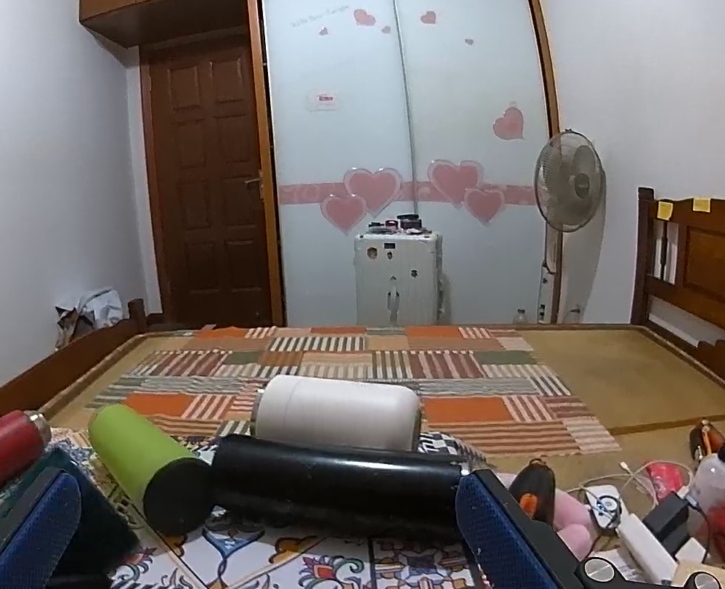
Between the surface at (596,149) and the surface at (133,434), the one that comes first in depth is the surface at (133,434).
Between the surface at (333,577) and the surface at (580,383), the one that comes first in depth is the surface at (333,577).
Between the surface at (67,57) and the surface at (479,524), the one that comes first in depth is the surface at (479,524).
The actual distance between the surface at (192,112) and the surface at (133,434) is close to 2801 mm.
The surface at (192,112) lies at roughly 2627 mm from the camera.
